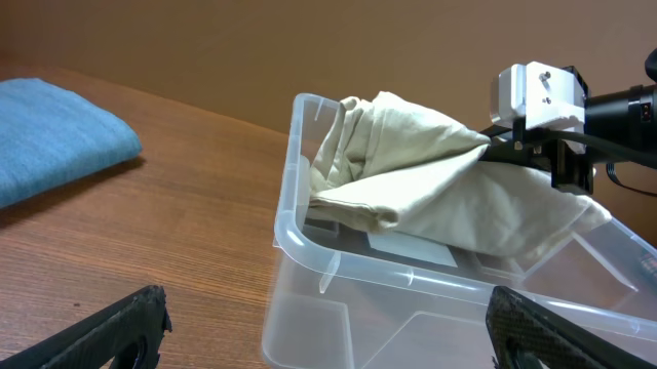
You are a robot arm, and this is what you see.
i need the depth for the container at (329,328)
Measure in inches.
8.4
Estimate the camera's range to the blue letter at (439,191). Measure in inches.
not found
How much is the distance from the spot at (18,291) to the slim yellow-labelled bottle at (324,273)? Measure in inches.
not found
